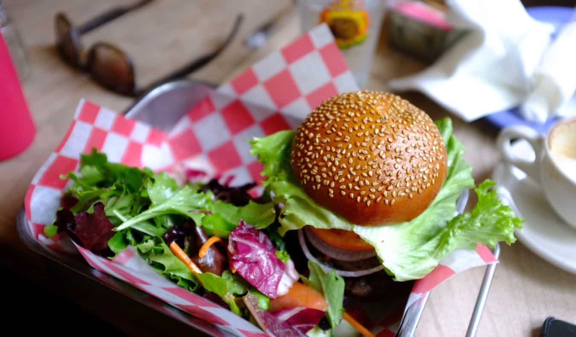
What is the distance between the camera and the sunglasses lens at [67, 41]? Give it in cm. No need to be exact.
64 centimeters.
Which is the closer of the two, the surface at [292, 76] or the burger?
The burger.
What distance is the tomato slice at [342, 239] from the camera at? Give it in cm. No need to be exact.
44 centimeters.
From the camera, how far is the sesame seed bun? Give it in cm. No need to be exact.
41 centimeters.
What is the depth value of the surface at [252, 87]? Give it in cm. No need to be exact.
55 centimeters.
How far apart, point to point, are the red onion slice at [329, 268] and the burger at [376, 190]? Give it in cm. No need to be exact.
8 centimeters.
